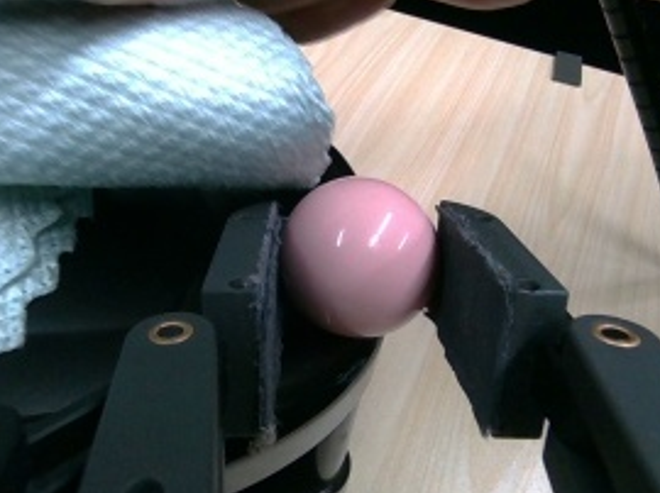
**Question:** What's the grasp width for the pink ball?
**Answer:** 1.3 inches

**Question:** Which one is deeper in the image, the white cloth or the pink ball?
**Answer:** The pink ball

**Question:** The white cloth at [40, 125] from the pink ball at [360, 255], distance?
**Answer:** 2.4 inches

